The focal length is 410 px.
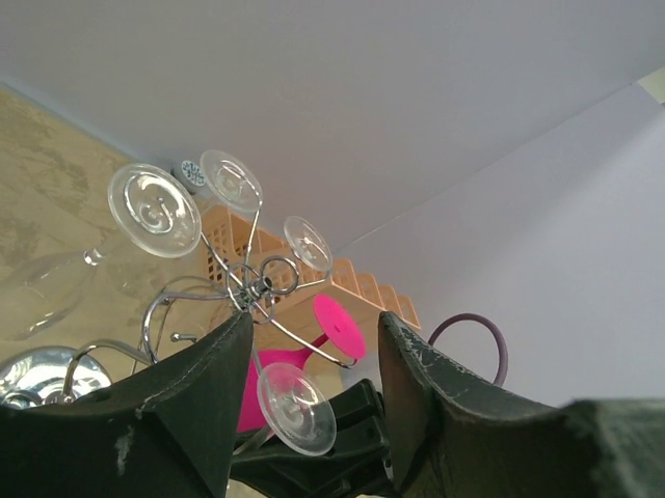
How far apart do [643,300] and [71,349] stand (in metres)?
0.98

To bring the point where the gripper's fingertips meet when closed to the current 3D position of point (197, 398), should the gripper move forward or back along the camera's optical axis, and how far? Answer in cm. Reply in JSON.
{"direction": "back", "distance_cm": 6.3}

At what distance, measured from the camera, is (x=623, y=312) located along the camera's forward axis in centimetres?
79.5

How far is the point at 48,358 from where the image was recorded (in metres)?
0.47

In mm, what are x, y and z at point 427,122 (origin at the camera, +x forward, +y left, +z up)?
(889, -198, 286)

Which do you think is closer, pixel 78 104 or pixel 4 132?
pixel 4 132

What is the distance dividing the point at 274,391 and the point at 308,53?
2.016 ft

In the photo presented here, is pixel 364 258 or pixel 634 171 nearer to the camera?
pixel 634 171

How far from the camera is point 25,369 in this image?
44.1 centimetres

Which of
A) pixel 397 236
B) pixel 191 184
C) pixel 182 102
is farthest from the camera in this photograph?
pixel 397 236

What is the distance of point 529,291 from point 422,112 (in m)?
0.46

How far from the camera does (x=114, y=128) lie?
73.5 cm

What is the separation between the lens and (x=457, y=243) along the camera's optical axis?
1.03m

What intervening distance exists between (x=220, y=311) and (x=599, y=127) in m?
0.92

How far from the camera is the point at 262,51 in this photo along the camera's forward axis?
0.68 m

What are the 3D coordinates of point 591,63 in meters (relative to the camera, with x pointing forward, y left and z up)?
(0.843, -0.536, 0.399)

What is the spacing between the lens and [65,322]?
519 mm

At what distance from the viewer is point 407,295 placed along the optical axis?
1059 millimetres

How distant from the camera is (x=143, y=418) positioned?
6.2 centimetres

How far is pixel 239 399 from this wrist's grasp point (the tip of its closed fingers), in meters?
0.04

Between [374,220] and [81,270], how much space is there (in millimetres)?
755

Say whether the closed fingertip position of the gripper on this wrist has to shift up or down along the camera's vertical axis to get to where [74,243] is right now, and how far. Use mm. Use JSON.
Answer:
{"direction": "up", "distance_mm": 38}

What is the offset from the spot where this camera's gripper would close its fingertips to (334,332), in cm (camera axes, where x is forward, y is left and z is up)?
(21.9, -0.5, -4.8)

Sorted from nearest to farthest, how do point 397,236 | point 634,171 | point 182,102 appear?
point 182,102
point 634,171
point 397,236

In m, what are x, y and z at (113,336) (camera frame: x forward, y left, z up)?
(0.565, 0.316, -0.119)

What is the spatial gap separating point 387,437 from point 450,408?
25.5cm

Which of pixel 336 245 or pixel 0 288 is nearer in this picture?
pixel 0 288
